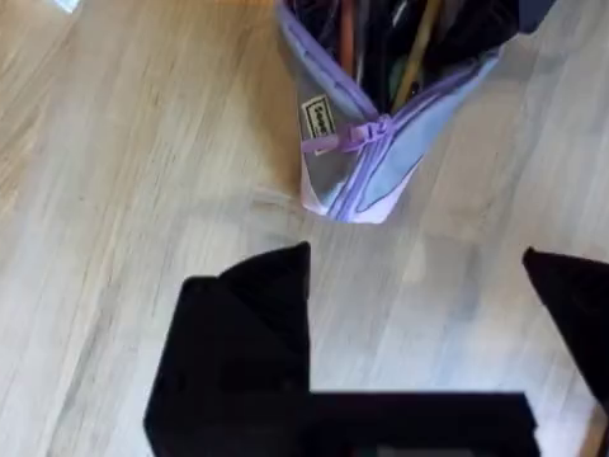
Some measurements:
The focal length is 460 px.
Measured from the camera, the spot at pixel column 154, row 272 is 39 cm away.
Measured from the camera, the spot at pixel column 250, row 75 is 39 cm away.
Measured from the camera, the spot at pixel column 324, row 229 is 38 cm away.
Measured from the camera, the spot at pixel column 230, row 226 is 38 cm away.
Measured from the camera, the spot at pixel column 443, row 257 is 38 cm away.
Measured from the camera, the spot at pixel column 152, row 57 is 39 cm away.
